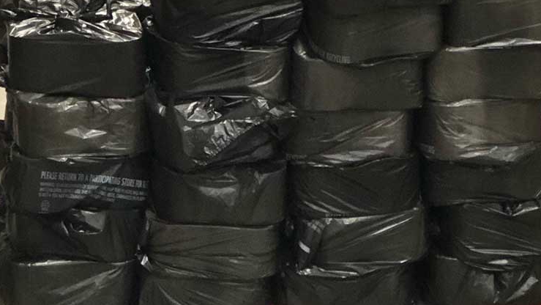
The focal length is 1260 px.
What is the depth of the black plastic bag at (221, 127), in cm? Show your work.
Edges: (149, 124), (291, 130)
Physical size ≈ 31.8 cm
Apparent size = √((291 - 149)² + (130 - 124)²) = 142 px
Depth = focal length × physical size / apparent size = 1260 × 31.8 / 142 = 282.2 cm
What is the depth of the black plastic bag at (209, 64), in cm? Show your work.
Edges: (149, 60), (288, 82)
Physical size ≈ 31.6 cm
Apparent size = √((288 - 149)² + (82 - 60)²) = 141 px
Depth = focal length × physical size / apparent size = 1260 × 31.6 / 141 = 282.4 cm
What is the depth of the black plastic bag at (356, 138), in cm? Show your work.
Edges: (286, 142), (412, 137)
Physical size ≈ 28.9 cm
Apparent size = √((412 - 286)² + (142 - 137)²) = 126 px
Depth = focal length × physical size / apparent size = 1260 × 28.9 / 126 = 289.0 cm
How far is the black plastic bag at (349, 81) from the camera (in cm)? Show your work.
Edges: (291, 75), (422, 81)
Physical size ≈ 30.1 cm
Apparent size = √((422 - 291)² + (81 - 75)²) = 131 px
Depth = focal length × physical size / apparent size = 1260 × 30.1 / 131 = 289.5 cm
